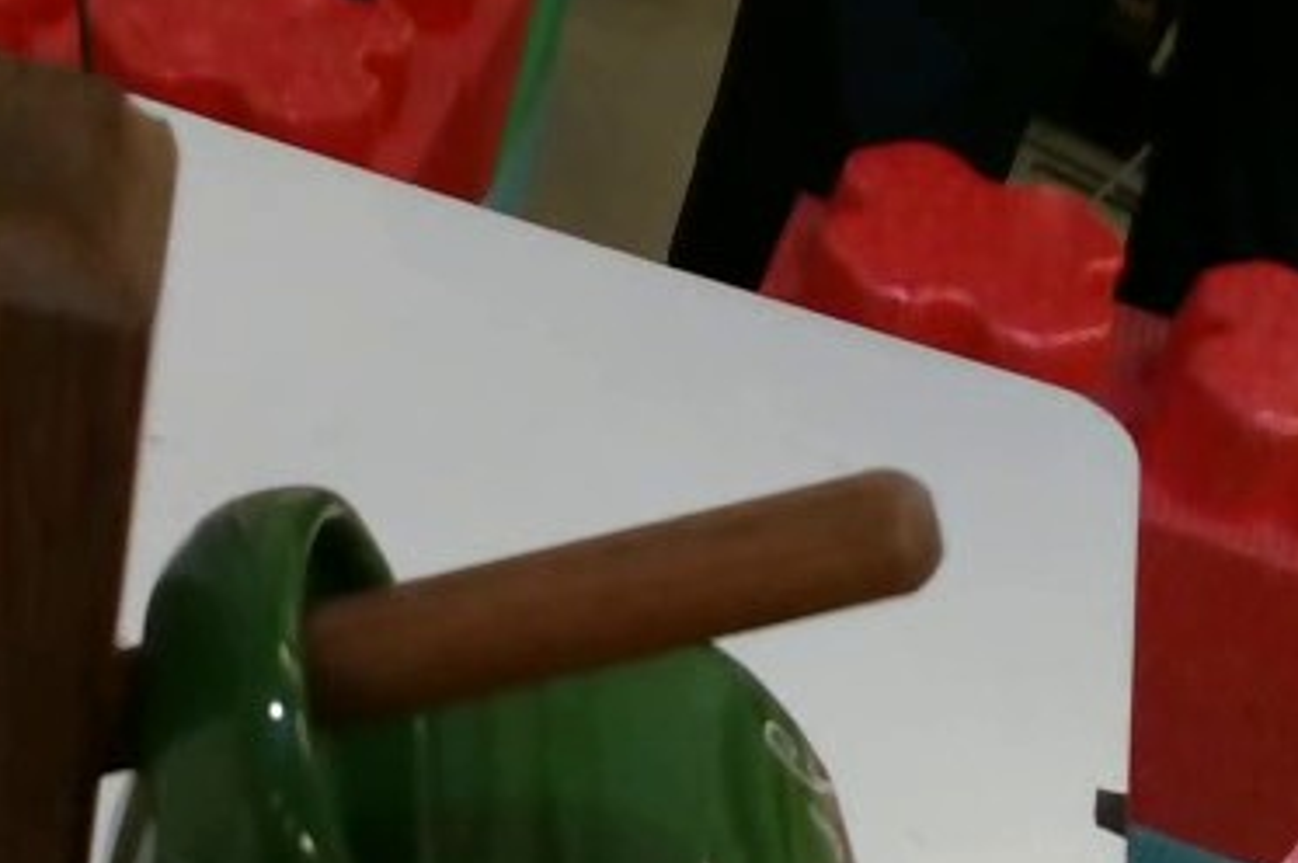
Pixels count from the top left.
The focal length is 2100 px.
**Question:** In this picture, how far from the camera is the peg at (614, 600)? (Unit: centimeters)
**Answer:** 14.6 centimeters

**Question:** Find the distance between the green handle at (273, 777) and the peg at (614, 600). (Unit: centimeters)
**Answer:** 2.7 centimeters

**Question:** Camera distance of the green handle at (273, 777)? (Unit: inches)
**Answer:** 5.8 inches

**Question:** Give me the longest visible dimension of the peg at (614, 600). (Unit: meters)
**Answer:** 0.045 meters

